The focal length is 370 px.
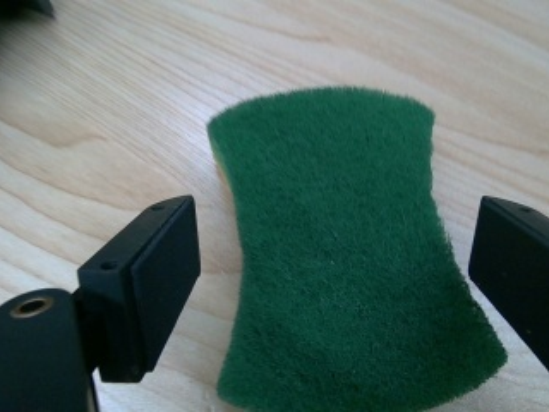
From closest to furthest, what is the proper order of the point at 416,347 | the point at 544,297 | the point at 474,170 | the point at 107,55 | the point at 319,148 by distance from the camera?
1. the point at 544,297
2. the point at 416,347
3. the point at 319,148
4. the point at 474,170
5. the point at 107,55

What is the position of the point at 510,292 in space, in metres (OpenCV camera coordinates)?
(0.054, 0.020, 0.081)

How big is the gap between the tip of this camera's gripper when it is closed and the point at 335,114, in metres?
0.04

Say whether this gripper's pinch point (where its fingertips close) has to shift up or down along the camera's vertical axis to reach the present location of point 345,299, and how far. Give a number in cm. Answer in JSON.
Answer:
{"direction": "down", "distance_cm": 1.9}

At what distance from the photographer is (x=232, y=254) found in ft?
0.44

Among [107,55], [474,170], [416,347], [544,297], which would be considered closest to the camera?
[544,297]

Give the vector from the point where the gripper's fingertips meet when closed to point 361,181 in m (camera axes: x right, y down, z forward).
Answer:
(0.009, -0.014, 0.002)

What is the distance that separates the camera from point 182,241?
91 millimetres

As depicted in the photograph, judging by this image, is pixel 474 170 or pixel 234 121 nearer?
pixel 234 121

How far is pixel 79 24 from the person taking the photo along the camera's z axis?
17.8 centimetres

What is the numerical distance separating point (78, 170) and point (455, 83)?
163 mm

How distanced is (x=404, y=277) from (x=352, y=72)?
102mm

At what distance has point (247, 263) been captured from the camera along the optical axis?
0.10 meters

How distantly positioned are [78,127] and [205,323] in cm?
9.5

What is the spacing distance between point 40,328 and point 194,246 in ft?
0.15

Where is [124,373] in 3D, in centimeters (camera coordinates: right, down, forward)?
(-2.7, 3.0, 7.0)

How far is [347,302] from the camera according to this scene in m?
0.10

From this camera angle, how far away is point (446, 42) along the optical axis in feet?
0.56

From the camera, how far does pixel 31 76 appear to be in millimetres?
166

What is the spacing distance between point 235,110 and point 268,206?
0.114ft

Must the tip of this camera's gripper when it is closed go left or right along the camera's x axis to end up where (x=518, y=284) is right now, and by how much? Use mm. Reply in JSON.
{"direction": "right", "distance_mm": 36}

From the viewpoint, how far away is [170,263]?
0.08 m

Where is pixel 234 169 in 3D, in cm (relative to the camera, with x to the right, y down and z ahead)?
(-1.2, -1.1, 11.7)

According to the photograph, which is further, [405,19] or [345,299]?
[405,19]

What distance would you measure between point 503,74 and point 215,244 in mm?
151

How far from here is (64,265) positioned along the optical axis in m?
0.14

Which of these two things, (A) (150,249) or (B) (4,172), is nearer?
(A) (150,249)
